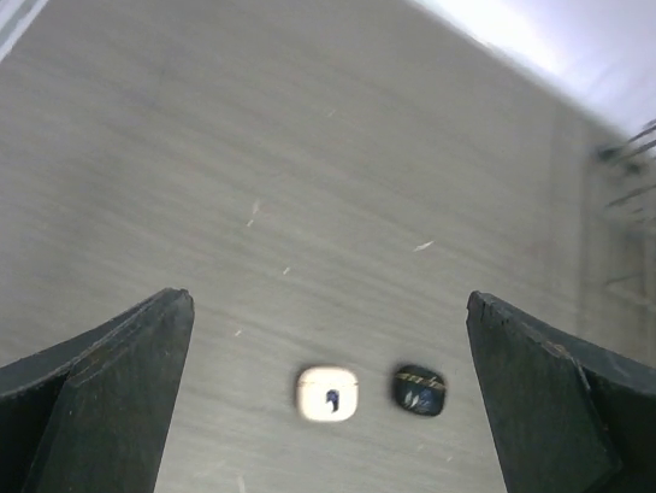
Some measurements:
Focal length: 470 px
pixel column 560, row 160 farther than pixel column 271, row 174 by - 16.9 centimeters
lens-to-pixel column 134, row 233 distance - 40.2 centimeters
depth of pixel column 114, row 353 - 9.9 centimeters
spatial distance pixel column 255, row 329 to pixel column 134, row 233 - 13.2 centimeters
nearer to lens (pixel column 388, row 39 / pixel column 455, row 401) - pixel column 455, row 401
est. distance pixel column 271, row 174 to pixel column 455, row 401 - 29.2 centimeters
